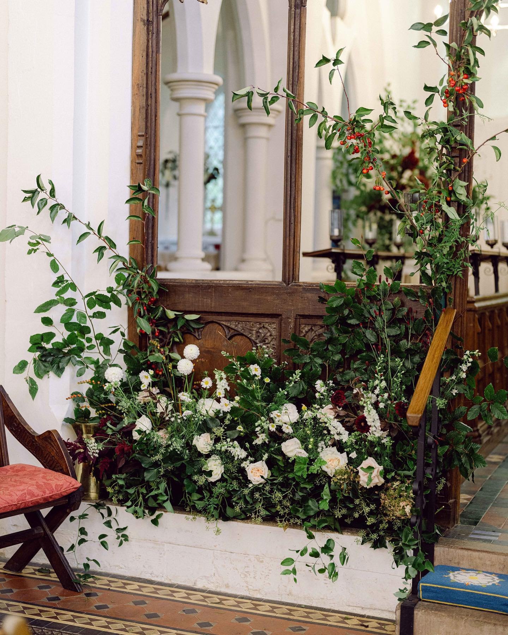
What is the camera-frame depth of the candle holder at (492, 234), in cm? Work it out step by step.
Edges: (487, 217), (493, 248)
Actual size parallel to the image plane ≈ 26.9 cm
Size in pixels = √((493 - 487)² + (248 - 217)²) = 32 px
Focal length ≈ 780 px
Depth = focal length · actual size / size in pixels = 780 · 26.9 / 32 = 655.7 cm
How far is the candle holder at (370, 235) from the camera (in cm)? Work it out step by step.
Edges: (370, 221), (370, 247)
Actual size parallel to the image plane ≈ 24.0 cm
Size in pixels = 247 - 221 = 26 px
Depth = focal length · actual size / size in pixels = 780 · 24.0 / 26 = 720.0 cm
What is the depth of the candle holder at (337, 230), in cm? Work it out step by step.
Edges: (336, 208), (336, 246)
Actual size parallel to the image plane ≈ 30.6 cm
Size in pixels = 246 - 208 = 38 px
Depth = focal length · actual size / size in pixels = 780 · 30.6 / 38 = 628.1 cm
